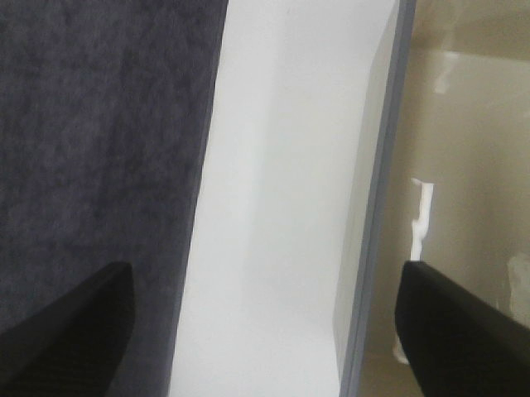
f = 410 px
(1) The distance from the gripper fingertips to the beige bin at x=464, y=165 is what (cm)?
Solution: about 35.6 centimeters
